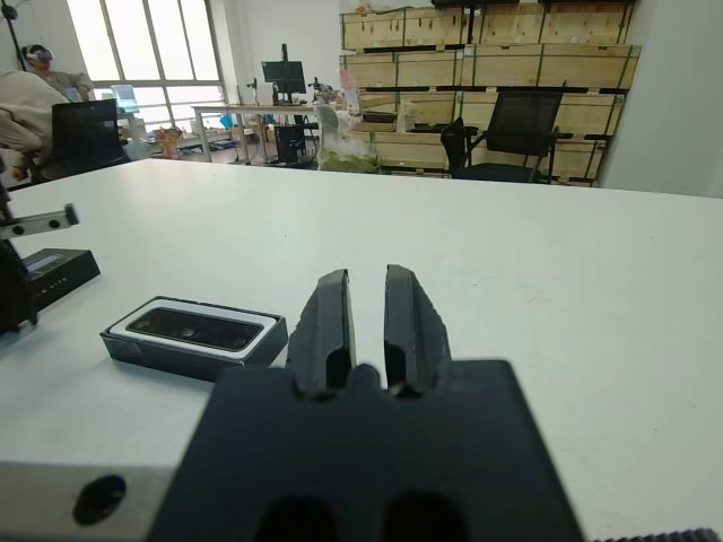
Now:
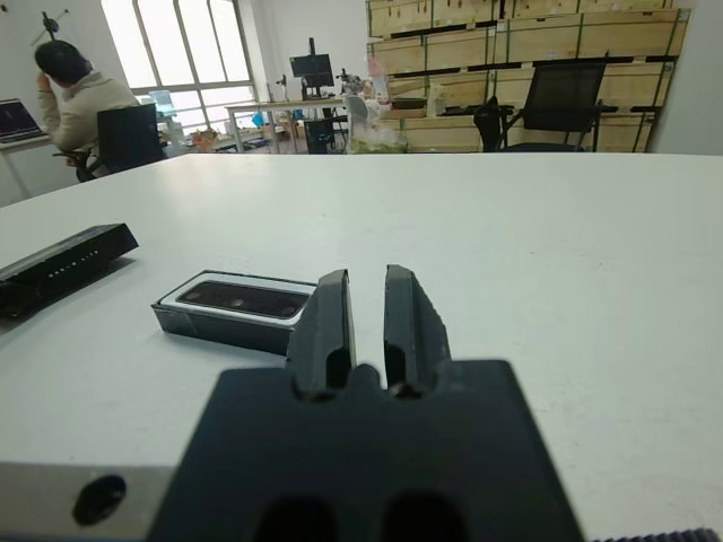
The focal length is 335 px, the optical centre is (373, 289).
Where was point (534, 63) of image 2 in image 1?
[498, 88]
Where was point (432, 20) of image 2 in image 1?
[403, 39]
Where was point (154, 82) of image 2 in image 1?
[116, 76]
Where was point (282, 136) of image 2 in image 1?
[251, 138]
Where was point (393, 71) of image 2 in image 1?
[365, 85]
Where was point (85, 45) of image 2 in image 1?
[45, 33]
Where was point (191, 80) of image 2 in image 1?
[156, 76]
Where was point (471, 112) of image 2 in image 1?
[439, 130]
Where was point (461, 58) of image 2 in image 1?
[430, 77]
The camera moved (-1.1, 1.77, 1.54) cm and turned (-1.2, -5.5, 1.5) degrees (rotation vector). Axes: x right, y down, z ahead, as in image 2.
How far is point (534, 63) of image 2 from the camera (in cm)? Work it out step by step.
Same point in image 1: (498, 88)
Lens distortion: small
Corrected for the turn = (498, 88) rotated by (1.2, 5.5, -1.5) degrees = (532, 66)
Disparity in y = 66 - 63 = 3 px, too small to triangulate
Depth ~ 216.0 cm
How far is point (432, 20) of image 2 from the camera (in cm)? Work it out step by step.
Same point in image 1: (403, 39)
Lens distortion: small
Corrected for the turn = (403, 39) rotated by (1.2, 5.5, -1.5) degrees = (430, 24)
Disparity in y = 24 - 20 = 4 px, too small to triangulate
Depth ~ 233.1 cm
